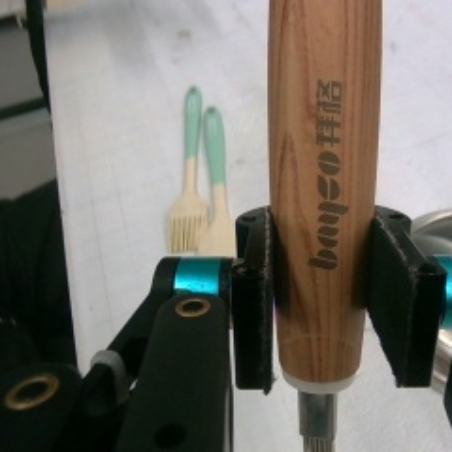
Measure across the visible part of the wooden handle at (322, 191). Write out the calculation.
Real size ≈ 2.3 cm
Edges: (271, 190), (373, 192)
Apparent size = √((373 - 271)² + (192 - 190)²) = 102 px
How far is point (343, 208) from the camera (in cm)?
9.0
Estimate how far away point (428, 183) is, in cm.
34.1
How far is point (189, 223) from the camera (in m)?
0.33
